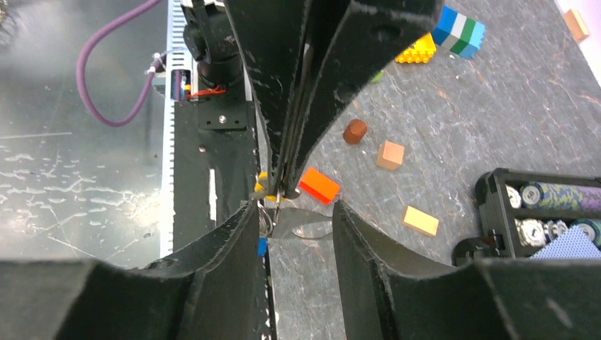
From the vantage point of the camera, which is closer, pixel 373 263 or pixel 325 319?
pixel 373 263

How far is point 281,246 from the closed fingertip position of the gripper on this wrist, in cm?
27.0

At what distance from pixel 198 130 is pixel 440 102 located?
0.41 m

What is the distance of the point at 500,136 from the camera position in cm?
53.0

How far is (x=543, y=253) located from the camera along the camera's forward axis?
0.40 meters

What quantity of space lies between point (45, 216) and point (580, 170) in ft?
2.69

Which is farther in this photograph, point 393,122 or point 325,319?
point 393,122

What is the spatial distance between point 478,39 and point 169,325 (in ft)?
2.22

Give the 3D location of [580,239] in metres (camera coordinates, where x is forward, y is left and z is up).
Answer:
(0.392, -0.363, -0.088)

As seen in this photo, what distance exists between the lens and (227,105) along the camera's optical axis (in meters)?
0.46

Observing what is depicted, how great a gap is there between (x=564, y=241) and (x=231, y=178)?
44.7cm

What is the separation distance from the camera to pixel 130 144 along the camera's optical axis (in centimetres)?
41.7

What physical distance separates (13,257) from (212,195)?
0.23 metres

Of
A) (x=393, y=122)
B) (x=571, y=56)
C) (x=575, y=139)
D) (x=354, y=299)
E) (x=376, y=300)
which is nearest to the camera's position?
(x=376, y=300)

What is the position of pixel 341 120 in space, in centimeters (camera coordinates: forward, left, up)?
(48.7, -6.7, 8.1)

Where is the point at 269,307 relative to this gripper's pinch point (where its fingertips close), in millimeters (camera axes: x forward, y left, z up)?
(230, 35, -152)

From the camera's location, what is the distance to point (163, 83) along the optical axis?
459mm

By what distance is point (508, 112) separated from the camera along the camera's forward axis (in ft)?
1.81

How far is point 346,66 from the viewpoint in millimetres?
92

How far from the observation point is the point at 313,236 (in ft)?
1.36

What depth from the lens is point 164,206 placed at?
39.6 centimetres

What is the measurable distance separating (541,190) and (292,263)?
356mm

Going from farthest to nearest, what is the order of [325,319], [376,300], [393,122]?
[393,122] → [325,319] → [376,300]

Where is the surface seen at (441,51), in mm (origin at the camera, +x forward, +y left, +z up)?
(578, -270, 227)

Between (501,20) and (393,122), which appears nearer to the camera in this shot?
(393,122)

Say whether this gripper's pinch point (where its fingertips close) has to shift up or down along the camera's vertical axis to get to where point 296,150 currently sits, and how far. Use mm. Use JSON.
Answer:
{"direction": "up", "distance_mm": 26}

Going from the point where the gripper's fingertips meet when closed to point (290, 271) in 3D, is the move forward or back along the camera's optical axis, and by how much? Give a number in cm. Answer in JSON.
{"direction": "forward", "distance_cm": 24.6}
